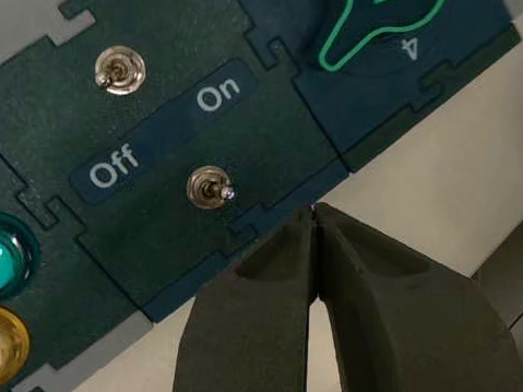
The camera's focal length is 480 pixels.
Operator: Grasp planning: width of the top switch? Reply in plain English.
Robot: The top switch is roughly 19mm across.
